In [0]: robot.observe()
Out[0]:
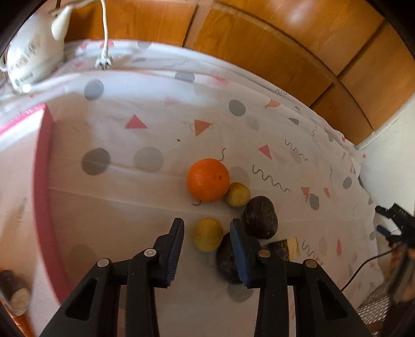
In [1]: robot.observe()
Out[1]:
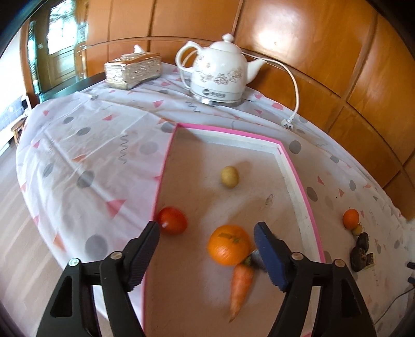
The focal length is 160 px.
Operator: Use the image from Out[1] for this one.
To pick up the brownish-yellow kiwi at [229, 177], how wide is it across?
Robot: Around 24 millimetres.
